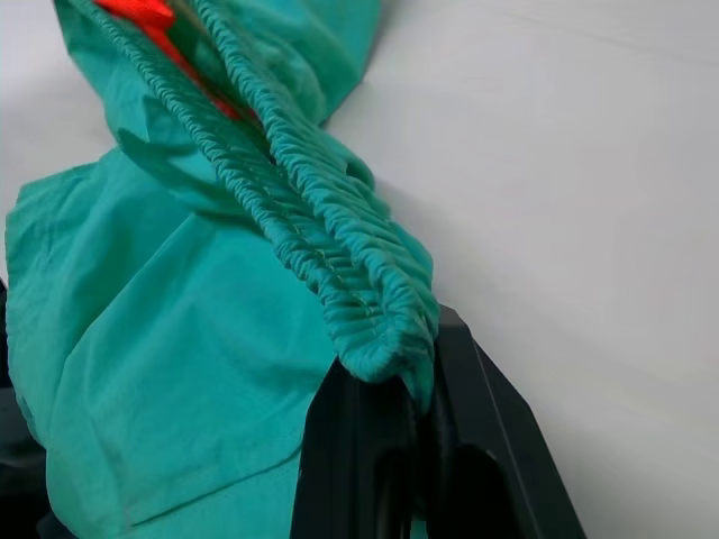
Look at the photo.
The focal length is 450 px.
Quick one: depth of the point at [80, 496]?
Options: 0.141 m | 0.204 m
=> 0.141 m
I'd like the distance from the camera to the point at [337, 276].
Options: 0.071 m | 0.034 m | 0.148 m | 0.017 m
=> 0.071 m
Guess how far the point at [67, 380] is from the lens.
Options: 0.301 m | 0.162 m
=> 0.162 m
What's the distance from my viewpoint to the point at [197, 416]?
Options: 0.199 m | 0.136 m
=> 0.136 m
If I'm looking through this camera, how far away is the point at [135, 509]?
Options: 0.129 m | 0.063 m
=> 0.129 m
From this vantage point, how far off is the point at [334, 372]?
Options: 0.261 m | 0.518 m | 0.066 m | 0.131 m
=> 0.066 m
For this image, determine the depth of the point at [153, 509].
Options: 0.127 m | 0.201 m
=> 0.127 m
